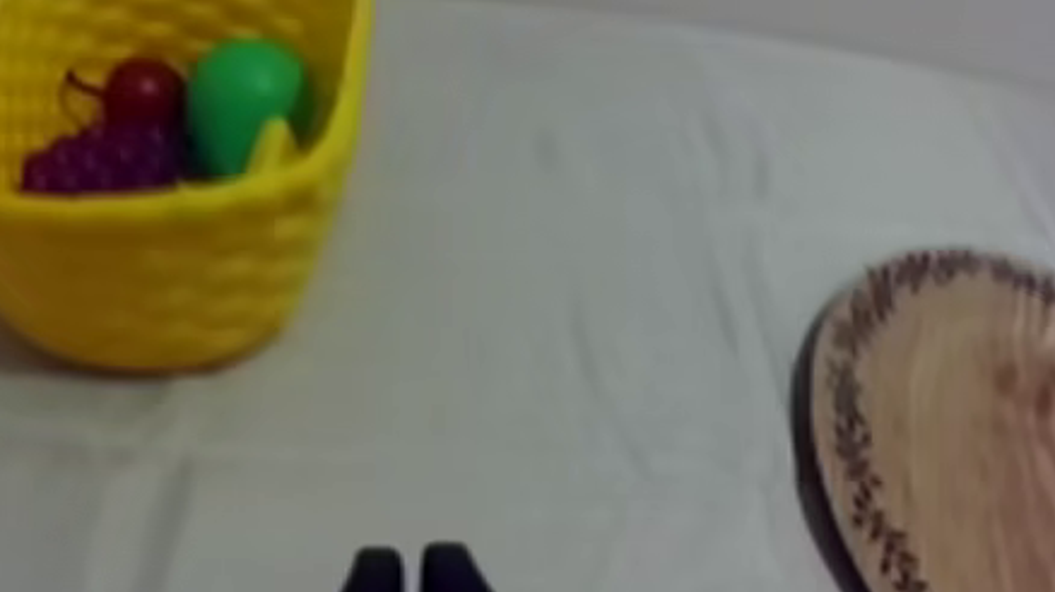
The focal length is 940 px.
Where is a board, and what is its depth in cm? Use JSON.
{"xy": [1027, 494], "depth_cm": 35.0}
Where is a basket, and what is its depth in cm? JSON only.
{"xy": [148, 263], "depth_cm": 32.0}
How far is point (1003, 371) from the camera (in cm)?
39.9
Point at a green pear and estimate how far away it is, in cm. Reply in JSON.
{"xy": [244, 102], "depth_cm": 41.9}
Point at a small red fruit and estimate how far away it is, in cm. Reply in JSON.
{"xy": [143, 92], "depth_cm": 44.3}
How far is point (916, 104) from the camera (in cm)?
55.3
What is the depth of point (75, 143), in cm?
42.2
